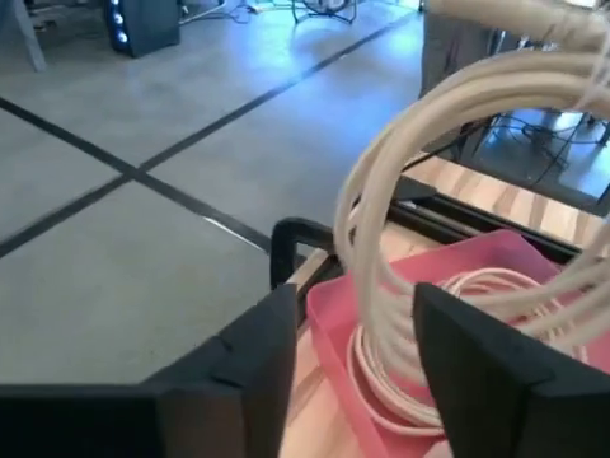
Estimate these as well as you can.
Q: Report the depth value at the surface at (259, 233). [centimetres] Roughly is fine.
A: The surface at (259, 233) sits about 179 cm away.
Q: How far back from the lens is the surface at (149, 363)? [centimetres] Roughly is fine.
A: 133 cm or so.
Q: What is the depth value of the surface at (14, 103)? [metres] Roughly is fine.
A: 2.53 m.
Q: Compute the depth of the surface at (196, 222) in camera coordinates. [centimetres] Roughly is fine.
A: I'd say 183 cm.
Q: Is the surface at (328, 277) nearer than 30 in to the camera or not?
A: yes
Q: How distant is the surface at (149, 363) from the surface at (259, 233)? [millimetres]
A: It's about 691 mm.
